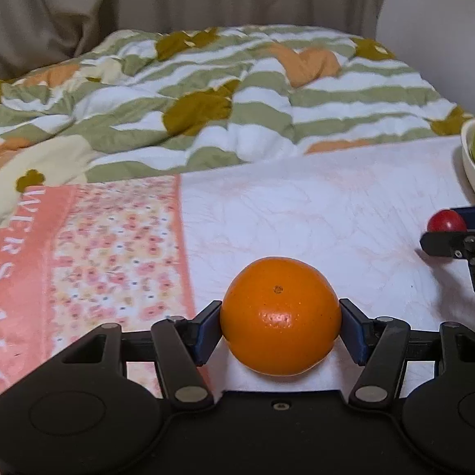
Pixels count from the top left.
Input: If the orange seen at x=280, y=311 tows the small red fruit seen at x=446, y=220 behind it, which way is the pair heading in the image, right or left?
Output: left
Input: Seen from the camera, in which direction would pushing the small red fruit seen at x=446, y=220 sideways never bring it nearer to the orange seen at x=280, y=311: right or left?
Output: right
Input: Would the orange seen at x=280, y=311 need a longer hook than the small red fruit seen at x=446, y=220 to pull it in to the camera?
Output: no
